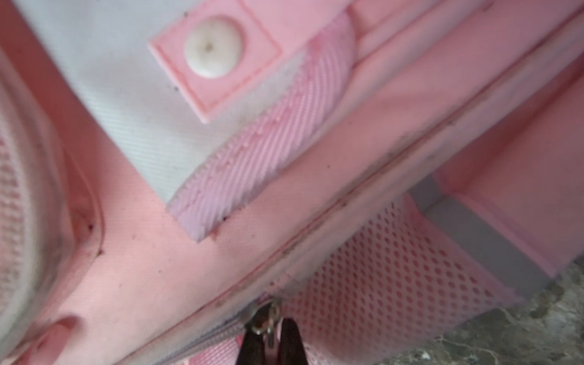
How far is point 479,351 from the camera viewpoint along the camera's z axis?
0.482 ft

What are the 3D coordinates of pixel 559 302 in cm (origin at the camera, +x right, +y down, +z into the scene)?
(13.1, 5.5, 14.1)

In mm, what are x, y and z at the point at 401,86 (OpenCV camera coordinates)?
(26, -22, 67)

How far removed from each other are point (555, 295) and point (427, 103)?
0.139 metres

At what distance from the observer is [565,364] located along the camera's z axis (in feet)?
0.470

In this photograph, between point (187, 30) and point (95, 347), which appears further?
point (95, 347)

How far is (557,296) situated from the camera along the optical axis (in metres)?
0.141

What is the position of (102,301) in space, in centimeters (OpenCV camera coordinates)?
(-5.5, 3.2, 7.1)

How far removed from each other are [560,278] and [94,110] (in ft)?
0.662

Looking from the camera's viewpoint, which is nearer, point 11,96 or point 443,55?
point 11,96

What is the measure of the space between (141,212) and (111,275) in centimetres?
2.0

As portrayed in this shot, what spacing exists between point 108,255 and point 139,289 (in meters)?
0.013

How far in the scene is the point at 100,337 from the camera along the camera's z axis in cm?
7.3

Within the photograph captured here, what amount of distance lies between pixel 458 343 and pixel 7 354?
186 millimetres

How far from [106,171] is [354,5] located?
66mm

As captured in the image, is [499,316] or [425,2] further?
[499,316]

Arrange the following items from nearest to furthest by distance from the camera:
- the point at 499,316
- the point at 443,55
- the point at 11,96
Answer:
1. the point at 11,96
2. the point at 443,55
3. the point at 499,316

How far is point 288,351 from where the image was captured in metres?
0.071

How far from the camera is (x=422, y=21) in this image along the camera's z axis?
2.29 inches

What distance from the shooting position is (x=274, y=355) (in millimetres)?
72

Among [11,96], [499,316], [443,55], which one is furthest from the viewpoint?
[499,316]

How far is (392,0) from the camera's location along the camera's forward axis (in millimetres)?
56

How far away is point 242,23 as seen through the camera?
0.055m
